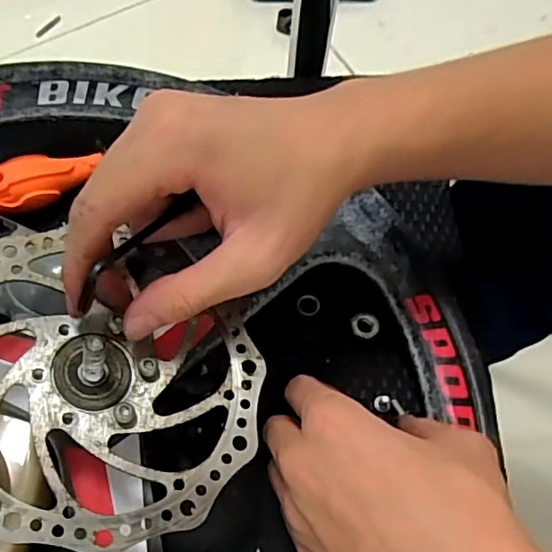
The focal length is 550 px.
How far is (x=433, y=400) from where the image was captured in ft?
1.051

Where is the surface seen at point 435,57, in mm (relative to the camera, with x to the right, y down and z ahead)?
(275, -389, 1255)

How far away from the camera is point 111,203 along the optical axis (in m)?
0.204

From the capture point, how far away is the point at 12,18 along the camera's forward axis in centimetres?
107.9

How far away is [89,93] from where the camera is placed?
0.349 meters

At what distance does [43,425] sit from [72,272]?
0.065 m

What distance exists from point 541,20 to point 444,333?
3.689 feet

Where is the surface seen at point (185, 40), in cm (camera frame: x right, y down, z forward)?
(-18.9, -43.2, 115.1)

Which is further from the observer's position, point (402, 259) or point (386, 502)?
point (402, 259)

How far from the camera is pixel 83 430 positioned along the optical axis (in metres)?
0.215

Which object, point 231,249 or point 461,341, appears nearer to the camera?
point 231,249

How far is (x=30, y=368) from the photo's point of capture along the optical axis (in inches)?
8.66

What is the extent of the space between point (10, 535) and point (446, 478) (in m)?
0.168

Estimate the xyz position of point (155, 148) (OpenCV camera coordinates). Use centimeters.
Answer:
(-4.5, -4.4, 20.6)

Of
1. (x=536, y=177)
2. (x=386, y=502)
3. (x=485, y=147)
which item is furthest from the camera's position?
(x=536, y=177)

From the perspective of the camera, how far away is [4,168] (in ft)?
1.097

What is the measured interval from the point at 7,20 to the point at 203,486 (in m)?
1.130

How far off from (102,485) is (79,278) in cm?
9.7

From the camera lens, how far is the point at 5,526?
0.184m

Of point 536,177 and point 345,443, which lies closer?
point 345,443

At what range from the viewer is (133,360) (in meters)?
0.239

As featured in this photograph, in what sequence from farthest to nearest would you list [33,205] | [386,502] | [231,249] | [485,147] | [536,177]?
[33,205] → [536,177] → [485,147] → [231,249] → [386,502]

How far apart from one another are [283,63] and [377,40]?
17.3 cm
